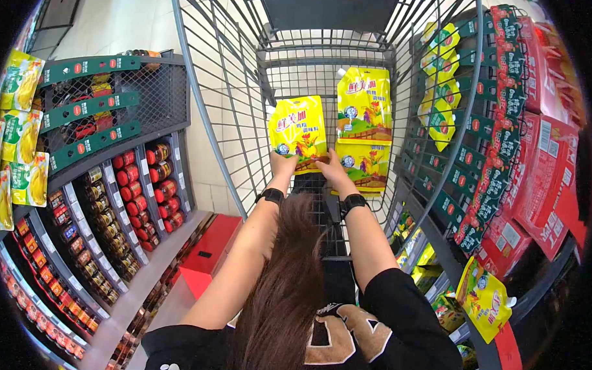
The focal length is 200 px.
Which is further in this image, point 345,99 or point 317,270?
point 345,99

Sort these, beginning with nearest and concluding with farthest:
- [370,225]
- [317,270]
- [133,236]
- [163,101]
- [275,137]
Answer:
[317,270]
[370,225]
[275,137]
[133,236]
[163,101]

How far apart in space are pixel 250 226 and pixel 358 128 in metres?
0.395

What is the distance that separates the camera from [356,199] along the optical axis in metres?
0.412

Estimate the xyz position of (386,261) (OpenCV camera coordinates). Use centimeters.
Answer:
(15.0, 12.7, 28.8)

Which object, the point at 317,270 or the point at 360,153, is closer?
the point at 317,270

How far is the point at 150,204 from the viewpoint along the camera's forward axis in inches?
33.17

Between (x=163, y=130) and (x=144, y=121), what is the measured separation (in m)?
0.165

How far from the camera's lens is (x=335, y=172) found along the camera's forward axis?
48.8 centimetres

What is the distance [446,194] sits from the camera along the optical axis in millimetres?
536

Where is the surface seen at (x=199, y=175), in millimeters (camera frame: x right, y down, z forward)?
(-627, -58, 1186)

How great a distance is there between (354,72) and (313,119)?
189 mm

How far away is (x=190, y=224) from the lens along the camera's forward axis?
3.853 ft

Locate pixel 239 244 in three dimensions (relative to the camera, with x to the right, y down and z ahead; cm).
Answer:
(-9.1, 9.8, 30.5)

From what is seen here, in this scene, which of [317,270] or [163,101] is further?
[163,101]

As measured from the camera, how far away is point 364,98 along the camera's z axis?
501 millimetres

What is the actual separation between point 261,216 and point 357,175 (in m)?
0.343

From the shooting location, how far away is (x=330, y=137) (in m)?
0.585

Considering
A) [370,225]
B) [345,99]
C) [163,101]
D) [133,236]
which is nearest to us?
[370,225]

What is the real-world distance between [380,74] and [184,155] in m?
1.122

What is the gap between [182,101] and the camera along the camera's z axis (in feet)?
3.033

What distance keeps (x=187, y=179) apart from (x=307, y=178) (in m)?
0.767

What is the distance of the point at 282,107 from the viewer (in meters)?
0.553
